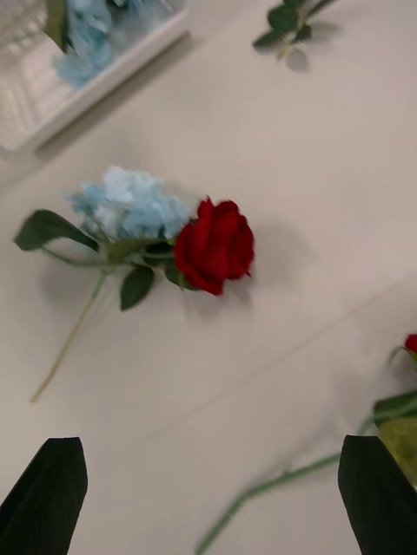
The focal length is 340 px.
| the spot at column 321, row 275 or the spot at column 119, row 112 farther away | The spot at column 119, row 112 |
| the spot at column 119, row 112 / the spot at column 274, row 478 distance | 50.0 centimetres |
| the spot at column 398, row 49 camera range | 36.3 centimetres |
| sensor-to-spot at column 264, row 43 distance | 43.3 centimetres |
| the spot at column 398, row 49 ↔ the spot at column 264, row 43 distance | 15.9 centimetres |
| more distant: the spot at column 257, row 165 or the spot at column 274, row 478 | The spot at column 257, row 165 |
